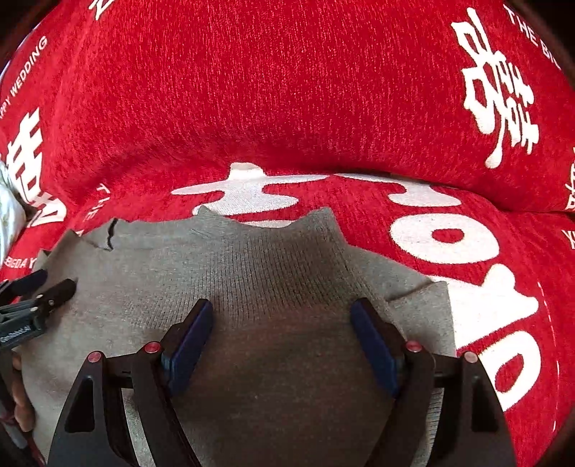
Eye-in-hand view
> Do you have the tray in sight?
no
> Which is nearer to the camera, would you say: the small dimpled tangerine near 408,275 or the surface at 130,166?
not found
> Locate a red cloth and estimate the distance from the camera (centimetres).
287,89, 14.3 cm
